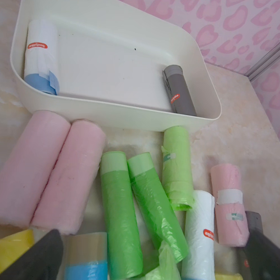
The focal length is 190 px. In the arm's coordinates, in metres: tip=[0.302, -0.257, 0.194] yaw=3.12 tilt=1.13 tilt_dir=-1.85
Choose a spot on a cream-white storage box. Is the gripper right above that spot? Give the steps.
Cream-white storage box: at (123, 116)
Going straight down, the gripper lands at: (89, 255)
Gap right in the picture ≈ 0.017 m
Gap up in the picture ≈ 0.173 m
Picture right, in the arm's axes = (cos(yaw), sin(yaw)) = (cos(3.12), sin(3.12)) = (-1.000, 0.022)
Picture up, in the arm's axes = (-sin(yaw), cos(yaw)) = (-0.022, -1.000)
Move = gap right × picture right + gap up × picture up = 0.017 × (-1.000, 0.022) + 0.173 × (-0.022, -1.000) = (-0.021, -0.173) m
New position = tip + move = (0.302, -0.257) + (-0.021, -0.173) = (0.281, -0.430) m
Distance to move = √((-0.021)² + (-0.173)²) = 0.174 m
Lined up (within 0.02 m)? 0.174 ≥ 0.02, so no
